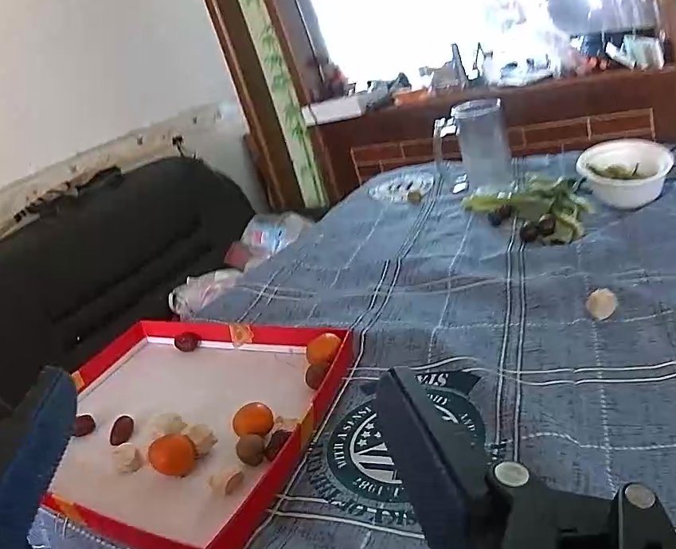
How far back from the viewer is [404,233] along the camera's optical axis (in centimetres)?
70.9

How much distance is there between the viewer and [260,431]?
1.160 feet

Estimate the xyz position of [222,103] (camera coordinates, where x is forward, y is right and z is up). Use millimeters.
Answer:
(1907, -461, 714)

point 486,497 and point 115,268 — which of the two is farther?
point 115,268

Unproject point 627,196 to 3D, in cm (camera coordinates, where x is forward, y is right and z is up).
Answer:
(55.9, 38.9, 9.2)

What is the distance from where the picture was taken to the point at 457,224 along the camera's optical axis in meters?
0.69

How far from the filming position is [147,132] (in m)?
1.58

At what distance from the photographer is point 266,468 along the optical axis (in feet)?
1.08

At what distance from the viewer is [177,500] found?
0.31m

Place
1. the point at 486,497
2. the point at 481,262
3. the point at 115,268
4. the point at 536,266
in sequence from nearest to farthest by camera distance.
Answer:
1. the point at 486,497
2. the point at 536,266
3. the point at 481,262
4. the point at 115,268

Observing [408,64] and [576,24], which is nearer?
[576,24]

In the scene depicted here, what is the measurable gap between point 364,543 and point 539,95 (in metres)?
1.25

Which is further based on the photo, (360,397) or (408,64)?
(408,64)

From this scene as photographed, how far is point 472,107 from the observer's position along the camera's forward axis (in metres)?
0.70

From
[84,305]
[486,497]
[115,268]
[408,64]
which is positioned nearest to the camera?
[486,497]

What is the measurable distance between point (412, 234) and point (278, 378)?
0.34 metres

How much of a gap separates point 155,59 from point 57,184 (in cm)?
64.8

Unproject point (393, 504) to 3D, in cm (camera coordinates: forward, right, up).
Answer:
(29.1, 4.2, -14.7)

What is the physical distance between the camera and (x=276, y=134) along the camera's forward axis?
1.80 meters

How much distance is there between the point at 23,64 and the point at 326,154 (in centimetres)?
103.5

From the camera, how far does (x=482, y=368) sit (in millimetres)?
383

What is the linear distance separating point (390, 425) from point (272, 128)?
1793 millimetres

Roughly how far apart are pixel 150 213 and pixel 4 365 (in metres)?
0.62
